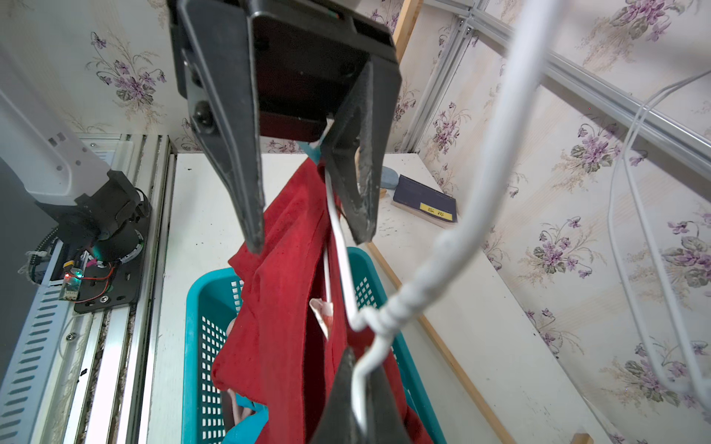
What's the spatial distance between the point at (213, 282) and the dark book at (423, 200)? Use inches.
21.6 in
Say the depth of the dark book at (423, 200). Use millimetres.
708 mm
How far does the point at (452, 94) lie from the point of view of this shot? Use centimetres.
74.8 cm
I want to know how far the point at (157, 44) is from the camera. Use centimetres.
49.4 cm
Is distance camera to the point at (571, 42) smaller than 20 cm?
no
